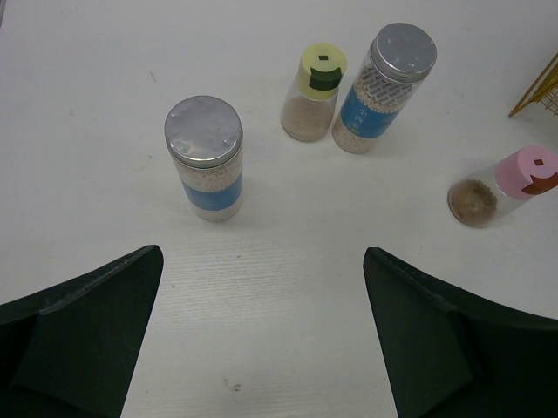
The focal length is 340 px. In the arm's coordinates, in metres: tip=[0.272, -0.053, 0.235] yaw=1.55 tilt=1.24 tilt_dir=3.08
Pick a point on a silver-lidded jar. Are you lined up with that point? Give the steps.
Silver-lidded jar: at (204, 157)
Going straight down, the gripper lands at: (246, 304)
Offset right in the picture: about -0.038 m
Offset up in the picture: about 0.085 m
Picture right, in the arm's axes = (cos(yaw), sin(yaw)) = (cos(1.55), sin(1.55)) = (0.021, 1.000)
Picture up, in the arm's axes = (-sin(yaw), cos(yaw)) = (-1.000, 0.021)
Move = offset right * picture right + offset up * picture up = -0.038 * (0.021, 1.000) + 0.085 * (-1.000, 0.021) = (-0.086, -0.036) m
Goal = tip + move = (0.272, -0.053) + (-0.086, -0.036) = (0.186, -0.089) m
Length of the move = sqrt((-0.086)^2 + (-0.036)^2) = 0.093 m
Lined up (within 0.02 m)? 0.093 >= 0.02, so no
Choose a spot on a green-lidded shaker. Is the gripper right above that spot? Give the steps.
Green-lidded shaker: at (316, 92)
Going straight down, the gripper lands at: (246, 304)
Offset right in the picture: about 0.060 m
Offset up in the picture: about 0.200 m
Picture right, in the arm's axes = (cos(yaw), sin(yaw)) = (cos(1.55), sin(1.55)) = (0.021, 1.000)
Picture up, in the arm's axes = (-sin(yaw), cos(yaw)) = (-1.000, 0.021)
Move = offset right * picture right + offset up * picture up = 0.060 * (0.021, 1.000) + 0.200 * (-1.000, 0.021) = (-0.199, 0.064) m
Goal = tip + move = (0.272, -0.053) + (-0.199, 0.064) = (0.073, 0.011) m
Length of the move = sqrt((-0.199)^2 + 0.064^2) = 0.209 m
Lined up (within 0.02 m)? 0.209 >= 0.02, so no
